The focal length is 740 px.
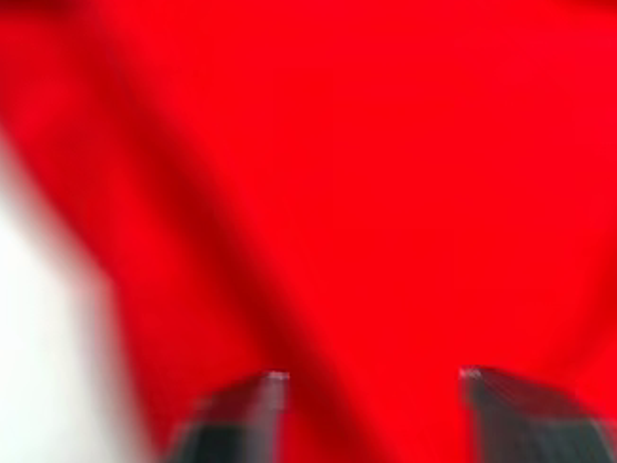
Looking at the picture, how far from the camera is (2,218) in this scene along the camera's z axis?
0.19m

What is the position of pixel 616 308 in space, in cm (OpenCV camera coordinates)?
(7.3, 1.8, 17.2)

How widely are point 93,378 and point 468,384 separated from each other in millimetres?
98

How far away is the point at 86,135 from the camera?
0.21m

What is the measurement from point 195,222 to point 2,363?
55 mm

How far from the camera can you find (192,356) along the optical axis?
16.3 centimetres

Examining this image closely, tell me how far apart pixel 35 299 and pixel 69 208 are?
0.03 m

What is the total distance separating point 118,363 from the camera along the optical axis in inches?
6.56

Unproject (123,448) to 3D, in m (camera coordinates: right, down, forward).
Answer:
(-0.039, 0.046, 0.154)

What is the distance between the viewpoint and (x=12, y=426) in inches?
6.25

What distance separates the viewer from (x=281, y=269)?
0.564 feet

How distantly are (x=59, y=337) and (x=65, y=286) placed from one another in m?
0.01

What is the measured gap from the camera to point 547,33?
240 mm

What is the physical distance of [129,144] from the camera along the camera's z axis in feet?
0.66

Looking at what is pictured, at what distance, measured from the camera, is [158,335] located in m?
0.17

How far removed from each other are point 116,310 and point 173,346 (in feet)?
0.06

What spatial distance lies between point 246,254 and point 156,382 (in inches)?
1.44

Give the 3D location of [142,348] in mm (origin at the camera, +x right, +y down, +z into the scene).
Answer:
(-37, 26, 166)
